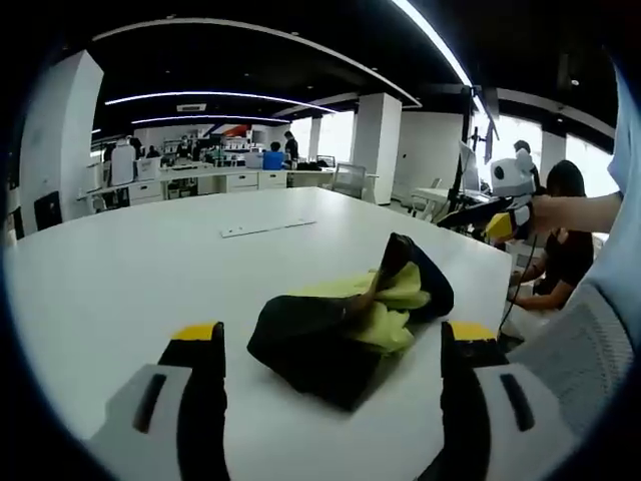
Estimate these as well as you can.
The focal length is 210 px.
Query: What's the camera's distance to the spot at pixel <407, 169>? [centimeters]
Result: ~495.2 cm.
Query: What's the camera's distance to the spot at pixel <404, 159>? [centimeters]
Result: ~496.4 cm.
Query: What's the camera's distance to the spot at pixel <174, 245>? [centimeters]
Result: ~40.4 cm.
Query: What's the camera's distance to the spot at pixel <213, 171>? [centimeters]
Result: ~219.0 cm.
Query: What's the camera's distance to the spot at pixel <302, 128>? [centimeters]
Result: ~604.1 cm.
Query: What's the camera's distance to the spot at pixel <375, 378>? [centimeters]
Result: ~18.2 cm.
